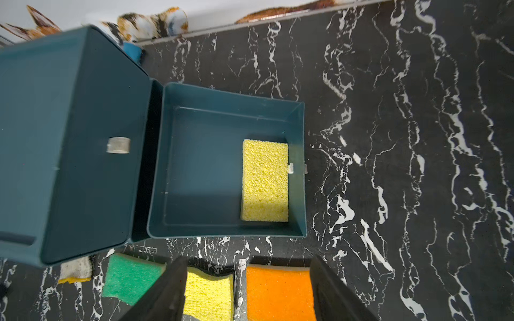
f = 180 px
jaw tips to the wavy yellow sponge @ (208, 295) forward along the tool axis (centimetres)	11
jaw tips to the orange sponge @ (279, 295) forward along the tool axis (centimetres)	10
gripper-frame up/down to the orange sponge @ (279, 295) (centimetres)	down: 20
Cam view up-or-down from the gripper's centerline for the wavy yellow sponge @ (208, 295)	down
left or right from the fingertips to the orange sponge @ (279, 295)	right
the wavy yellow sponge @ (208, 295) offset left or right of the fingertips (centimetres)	left: 7
